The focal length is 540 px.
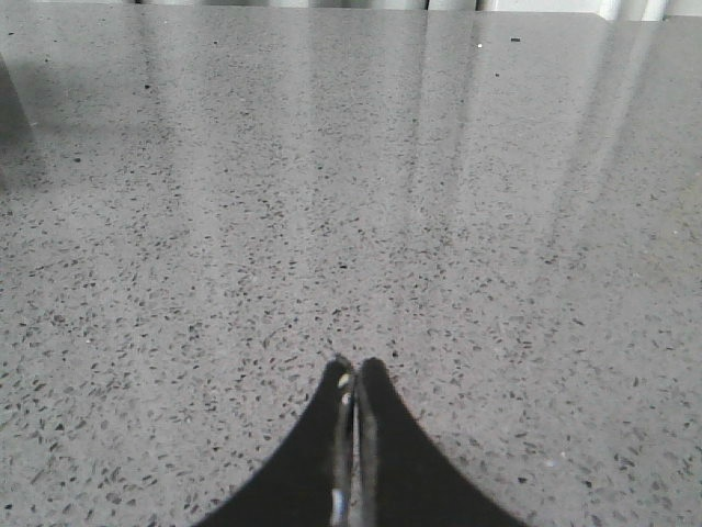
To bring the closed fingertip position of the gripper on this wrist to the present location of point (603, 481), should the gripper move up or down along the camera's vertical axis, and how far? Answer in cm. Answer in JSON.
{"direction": "down", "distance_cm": 3.1}

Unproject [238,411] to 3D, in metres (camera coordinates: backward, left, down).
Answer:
(-0.161, 0.035, 0.047)

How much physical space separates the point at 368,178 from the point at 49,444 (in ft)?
0.59

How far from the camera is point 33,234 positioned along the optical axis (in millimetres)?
227

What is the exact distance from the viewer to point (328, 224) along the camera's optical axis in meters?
0.24

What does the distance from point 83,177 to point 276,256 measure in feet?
0.38

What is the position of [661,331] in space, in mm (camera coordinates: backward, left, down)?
(-195, -111, 28)

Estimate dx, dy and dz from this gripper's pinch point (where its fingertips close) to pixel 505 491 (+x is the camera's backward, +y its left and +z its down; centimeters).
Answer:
(-2.7, -3.9, 3.2)

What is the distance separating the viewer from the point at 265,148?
30.1cm

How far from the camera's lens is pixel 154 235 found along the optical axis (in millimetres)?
230

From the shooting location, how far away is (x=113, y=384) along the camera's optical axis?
0.548 feet

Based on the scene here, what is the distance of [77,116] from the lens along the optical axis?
324mm

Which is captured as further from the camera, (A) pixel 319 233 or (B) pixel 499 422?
(A) pixel 319 233

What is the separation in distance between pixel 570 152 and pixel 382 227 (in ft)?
0.46

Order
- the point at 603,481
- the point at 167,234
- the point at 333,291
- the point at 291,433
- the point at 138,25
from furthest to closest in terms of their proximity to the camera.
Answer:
the point at 138,25, the point at 167,234, the point at 333,291, the point at 603,481, the point at 291,433

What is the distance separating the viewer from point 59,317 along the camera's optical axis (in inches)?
7.45

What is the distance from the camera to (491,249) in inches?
9.09

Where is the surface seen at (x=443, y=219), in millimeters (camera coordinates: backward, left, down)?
(-249, -41, -15)

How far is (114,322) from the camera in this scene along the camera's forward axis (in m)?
0.19

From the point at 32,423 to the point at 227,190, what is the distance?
136 millimetres

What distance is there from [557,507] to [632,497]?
0.070 feet

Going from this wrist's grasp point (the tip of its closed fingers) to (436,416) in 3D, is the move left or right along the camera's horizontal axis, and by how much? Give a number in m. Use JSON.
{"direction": "right", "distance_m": 0.024}

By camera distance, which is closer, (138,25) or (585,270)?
(585,270)

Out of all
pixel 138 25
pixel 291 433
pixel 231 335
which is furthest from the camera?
pixel 138 25

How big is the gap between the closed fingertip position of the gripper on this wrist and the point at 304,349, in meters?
0.07

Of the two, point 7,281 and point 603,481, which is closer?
point 603,481

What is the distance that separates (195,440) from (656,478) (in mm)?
128
